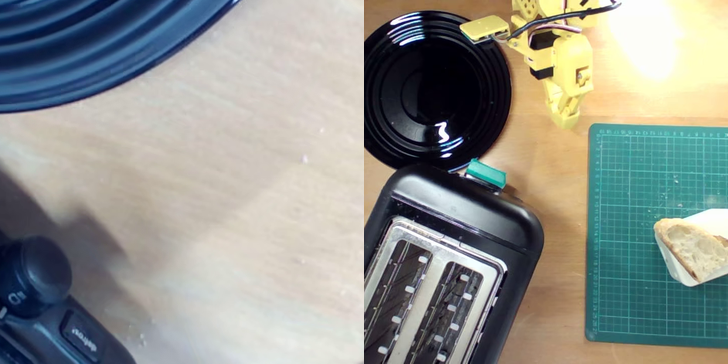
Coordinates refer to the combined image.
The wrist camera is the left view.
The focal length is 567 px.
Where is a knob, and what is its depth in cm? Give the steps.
Location: (27, 277)
Edge pixels: (8, 243), (48, 308)
Size in the image = sqrt((48 - 8)^2 + (308 - 243)^2) = 76 px
Actual size: about 3.6 cm
Depth = focal length * actual size / size in the image = 567 * 3.6 / 76 = 26.9 cm
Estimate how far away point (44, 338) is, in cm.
28.2
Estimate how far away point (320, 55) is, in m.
0.233
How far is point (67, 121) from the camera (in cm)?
28.2
